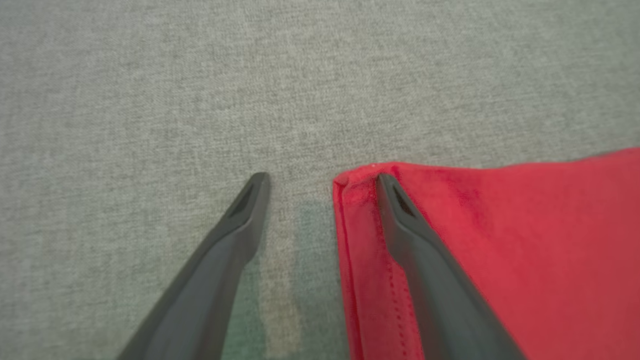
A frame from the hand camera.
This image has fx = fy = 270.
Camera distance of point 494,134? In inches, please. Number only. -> 4.2
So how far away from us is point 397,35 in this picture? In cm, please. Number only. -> 11.7
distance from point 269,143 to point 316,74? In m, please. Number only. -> 0.035
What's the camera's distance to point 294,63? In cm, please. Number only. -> 11.0
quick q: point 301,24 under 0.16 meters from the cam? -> yes
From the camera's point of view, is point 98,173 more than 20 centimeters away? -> no
